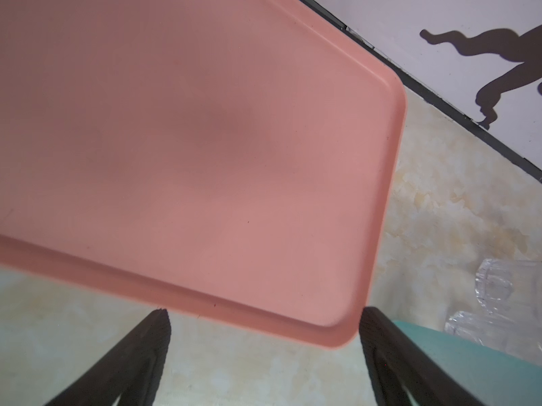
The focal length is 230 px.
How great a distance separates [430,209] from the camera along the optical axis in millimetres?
275

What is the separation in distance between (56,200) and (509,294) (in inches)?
17.90

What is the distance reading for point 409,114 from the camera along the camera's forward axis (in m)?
0.273

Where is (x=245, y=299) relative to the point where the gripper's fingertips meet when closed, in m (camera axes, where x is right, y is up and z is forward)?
(-0.017, -0.027, 0.093)

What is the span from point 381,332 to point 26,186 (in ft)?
0.693

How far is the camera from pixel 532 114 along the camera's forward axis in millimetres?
318

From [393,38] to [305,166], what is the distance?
0.648 ft

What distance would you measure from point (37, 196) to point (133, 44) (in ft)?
0.402

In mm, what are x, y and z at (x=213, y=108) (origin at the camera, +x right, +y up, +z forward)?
(-49, 75, 188)

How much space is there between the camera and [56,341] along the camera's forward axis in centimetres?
14.3

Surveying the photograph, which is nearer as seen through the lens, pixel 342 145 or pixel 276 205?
pixel 276 205

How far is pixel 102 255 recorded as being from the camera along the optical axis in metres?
0.155

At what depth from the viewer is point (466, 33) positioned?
250 mm

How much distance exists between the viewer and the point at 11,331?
136mm

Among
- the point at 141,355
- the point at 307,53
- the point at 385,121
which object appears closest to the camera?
the point at 141,355

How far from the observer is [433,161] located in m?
0.282

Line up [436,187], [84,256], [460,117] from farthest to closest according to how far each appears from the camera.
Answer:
[460,117], [436,187], [84,256]

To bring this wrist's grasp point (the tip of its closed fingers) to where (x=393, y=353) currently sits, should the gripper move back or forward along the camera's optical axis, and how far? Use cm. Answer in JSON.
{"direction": "back", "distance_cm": 2.1}

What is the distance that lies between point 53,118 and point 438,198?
0.377m

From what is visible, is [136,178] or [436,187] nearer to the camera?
[136,178]

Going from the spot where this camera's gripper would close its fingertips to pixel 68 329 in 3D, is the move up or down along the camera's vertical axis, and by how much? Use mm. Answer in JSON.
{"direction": "down", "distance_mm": 30}

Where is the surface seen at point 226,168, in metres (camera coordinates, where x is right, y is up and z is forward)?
(-0.037, 0.027, 0.189)

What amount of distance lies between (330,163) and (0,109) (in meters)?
0.250

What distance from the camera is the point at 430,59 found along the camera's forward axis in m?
0.282

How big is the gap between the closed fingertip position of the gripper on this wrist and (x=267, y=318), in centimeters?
10.8

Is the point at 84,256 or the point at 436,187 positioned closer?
the point at 84,256

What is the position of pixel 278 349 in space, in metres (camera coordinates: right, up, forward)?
(0.006, -0.115, 0.197)
